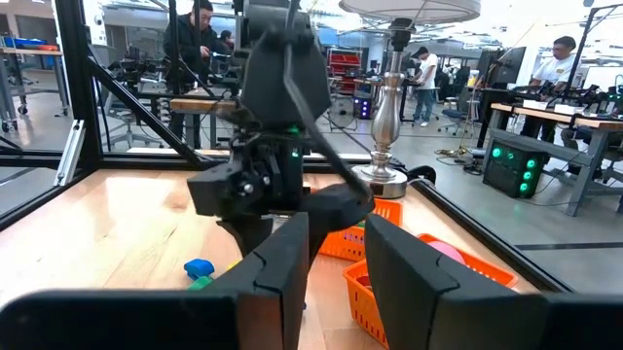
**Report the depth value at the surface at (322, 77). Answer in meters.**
0.23 meters

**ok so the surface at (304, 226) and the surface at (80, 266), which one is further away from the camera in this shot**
the surface at (80, 266)

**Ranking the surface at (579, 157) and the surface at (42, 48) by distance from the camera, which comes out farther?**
the surface at (42, 48)

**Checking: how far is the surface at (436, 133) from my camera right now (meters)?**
4.51 meters

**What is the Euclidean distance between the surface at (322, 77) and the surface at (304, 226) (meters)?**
0.16 meters

